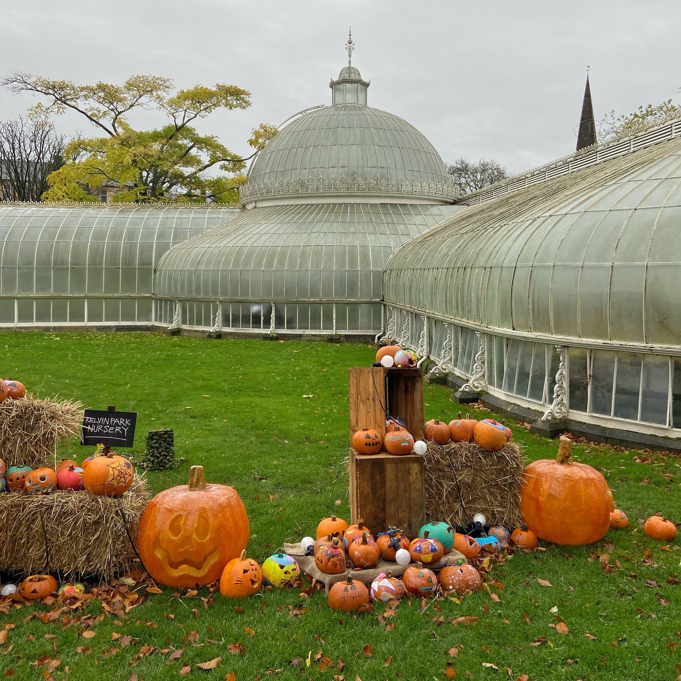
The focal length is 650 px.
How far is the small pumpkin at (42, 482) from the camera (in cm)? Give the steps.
Endpoints: (24, 481), (56, 481)
Physical span ≈ 33.2 cm
Span in the image = 56 - 24 = 32 px
Distance from the camera = focal length * physical span / span in the image = 650 * 33.2 / 32 = 674.4 cm
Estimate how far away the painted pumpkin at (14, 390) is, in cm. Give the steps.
Endpoints: (6, 389), (26, 389)
Physical span ≈ 21.9 cm
Span in the image = 26 - 6 = 20 px
Distance from the camera = focal length * physical span / span in the image = 650 * 21.9 / 20 = 711.7 cm
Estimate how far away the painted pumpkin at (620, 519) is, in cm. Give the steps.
Endpoints: (618, 508), (618, 528)
Physical span ≈ 23.7 cm
Span in the image = 528 - 508 = 20 px
Distance from the camera = focal length * physical span / span in the image = 650 * 23.7 / 20 = 770.2 cm
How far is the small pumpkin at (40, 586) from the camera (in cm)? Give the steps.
Endpoints: (18, 591), (56, 582)
Physical span ≈ 38.5 cm
Span in the image = sqrt((56 - 18)^2 + (591 - 582)^2) = 39 px
Distance from the camera = focal length * physical span / span in the image = 650 * 38.5 / 39 = 641.7 cm
